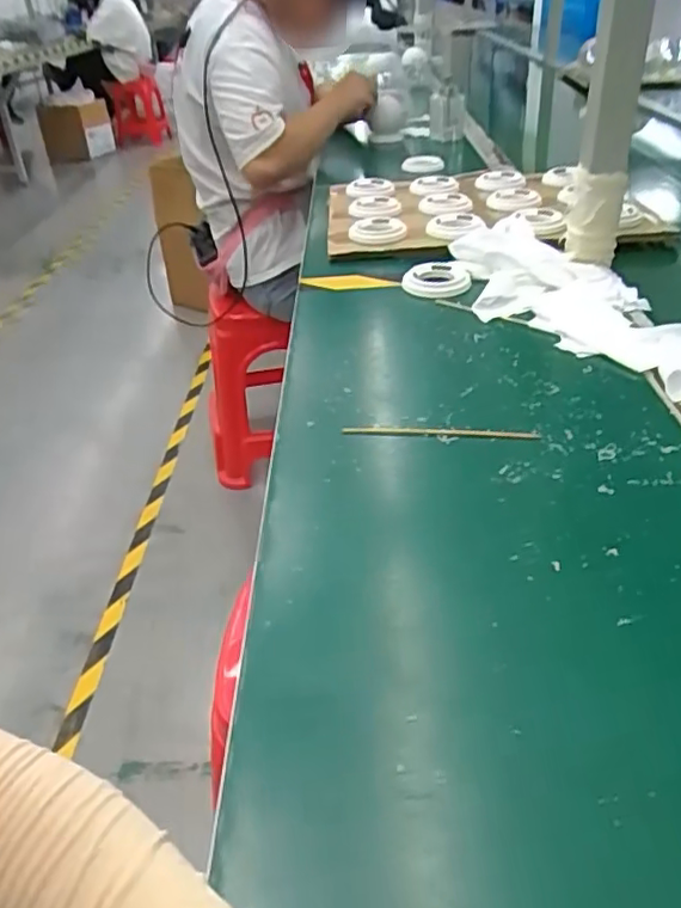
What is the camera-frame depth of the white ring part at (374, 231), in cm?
89.8
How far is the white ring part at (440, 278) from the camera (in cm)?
77.8
